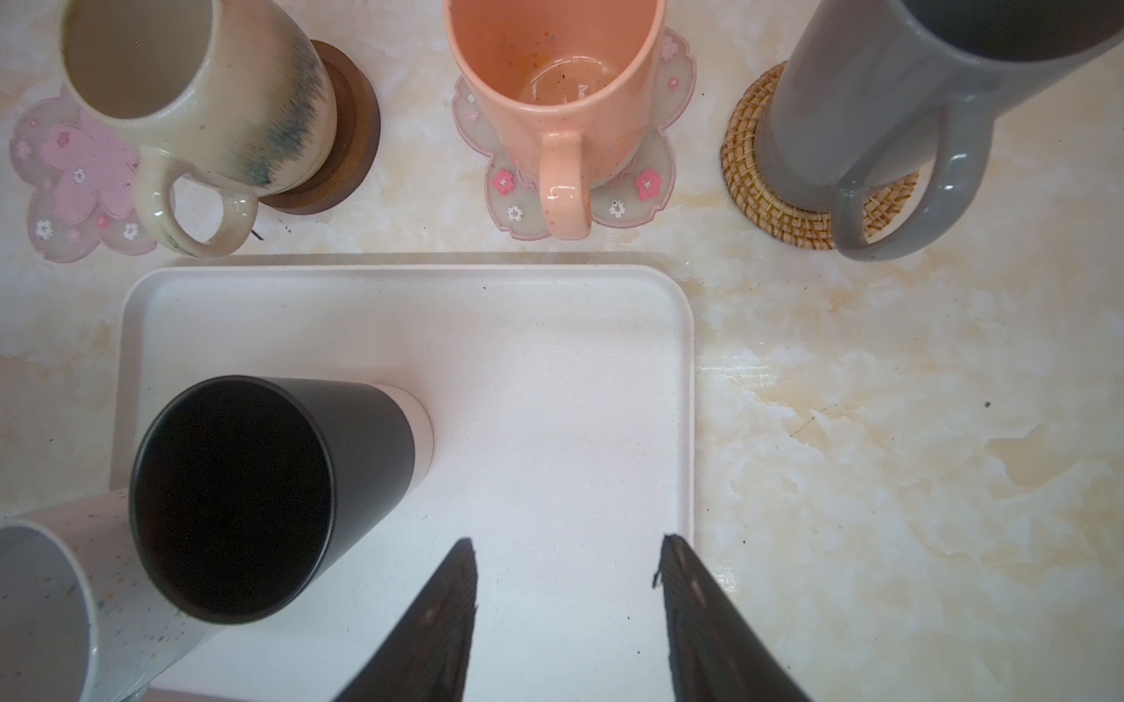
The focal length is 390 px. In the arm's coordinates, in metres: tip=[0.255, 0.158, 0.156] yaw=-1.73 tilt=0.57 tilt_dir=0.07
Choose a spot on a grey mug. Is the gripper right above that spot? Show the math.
Grey mug: at (903, 76)
Spot straight below the gripper: (596, 447)
Offset right in the image ~ 0.107 m
Offset up in the image ~ 0.130 m
Image right, in the arm's axes = (cos(yaw), sin(yaw)) = (cos(-1.73), sin(-1.73)) = (-0.159, -0.987)
Image up, in the arm's axes = (-sin(yaw), cos(yaw)) = (0.987, -0.159)
Move = offset right * image right + offset up * image up = 0.107 * (-0.159, -0.987) + 0.130 * (0.987, -0.159) = (0.111, -0.126) m
New position = tip + move = (0.255, 0.158) + (0.111, -0.126) = (0.366, 0.032) m
Length of the move = sqrt(0.111**2 + (-0.126)**2) = 0.168 m
Lined up (within 0.02 m)? 0.168 >= 0.02, so no
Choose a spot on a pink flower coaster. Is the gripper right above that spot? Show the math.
Pink flower coaster: at (626, 203)
Spot straight below the gripper: (596, 447)
Offset right in the image ~ 0.020 m
Offset up in the image ~ 0.138 m
Image right, in the arm's axes = (cos(yaw), sin(yaw)) = (cos(-1.73), sin(-1.73)) = (-0.159, -0.987)
Image up, in the arm's axes = (-sin(yaw), cos(yaw)) = (0.987, -0.159)
Move = offset right * image right + offset up * image up = 0.020 * (-0.159, -0.987) + 0.138 * (0.987, -0.159) = (0.133, -0.042) m
New position = tip + move = (0.255, 0.158) + (0.133, -0.042) = (0.388, 0.116) m
Length of the move = sqrt(0.133**2 + (-0.042)**2) = 0.139 m
Lined up (within 0.02 m)? 0.139 >= 0.02, so no
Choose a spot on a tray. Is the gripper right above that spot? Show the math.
Tray: at (544, 359)
Spot straight below the gripper: (596, 447)
Offset right in the image ~ -0.030 m
Offset up in the image ~ 0.049 m
Image right, in the arm's axes = (cos(yaw), sin(yaw)) = (cos(-1.73), sin(-1.73)) = (-0.159, -0.987)
Image up, in the arm's axes = (-sin(yaw), cos(yaw)) = (0.987, -0.159)
Move = offset right * image right + offset up * image up = -0.030 * (-0.159, -0.987) + 0.049 * (0.987, -0.159) = (0.053, 0.022) m
New position = tip + move = (0.255, 0.158) + (0.053, 0.022) = (0.308, 0.180) m
Length of the move = sqrt(0.053**2 + 0.022**2) = 0.057 m
Lined up (within 0.02 m)? 0.057 >= 0.02, so no
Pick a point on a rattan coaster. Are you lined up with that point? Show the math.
Rattan coaster: at (802, 227)
Spot straight below the gripper: (596, 447)
Offset right in the image ~ 0.119 m
Offset up in the image ~ 0.117 m
Image right, in the arm's axes = (cos(yaw), sin(yaw)) = (cos(-1.73), sin(-1.73)) = (-0.159, -0.987)
Image up, in the arm's axes = (-sin(yaw), cos(yaw)) = (0.987, -0.159)
Move = offset right * image right + offset up * image up = 0.119 * (-0.159, -0.987) + 0.117 * (0.987, -0.159) = (0.097, -0.136) m
New position = tip + move = (0.255, 0.158) + (0.097, -0.136) = (0.352, 0.022) m
Length of the move = sqrt(0.097**2 + (-0.136)**2) = 0.167 m
Lined up (within 0.02 m)? 0.167 >= 0.02, so no
